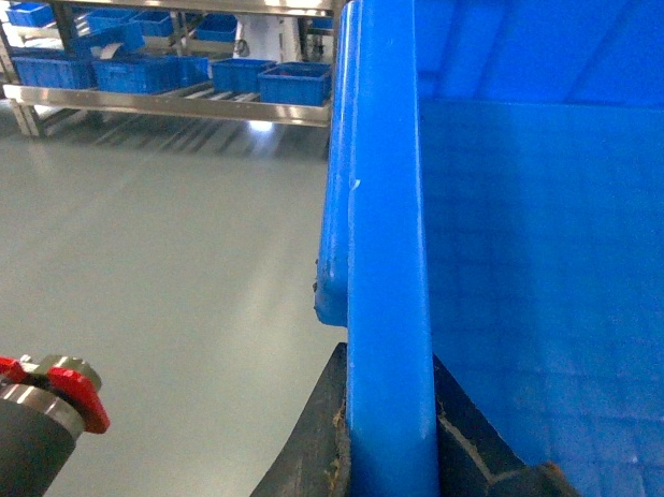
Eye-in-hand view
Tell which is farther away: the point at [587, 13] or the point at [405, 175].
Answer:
The point at [587, 13] is farther.
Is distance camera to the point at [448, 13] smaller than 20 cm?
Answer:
No
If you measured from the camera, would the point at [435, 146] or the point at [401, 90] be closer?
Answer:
It looks like the point at [401, 90] is nearer.
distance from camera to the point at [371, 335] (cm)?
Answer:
Around 7.7 cm.
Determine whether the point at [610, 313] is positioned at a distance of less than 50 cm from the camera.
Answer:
Yes
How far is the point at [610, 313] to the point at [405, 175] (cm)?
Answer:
Roughly 21.7 cm.
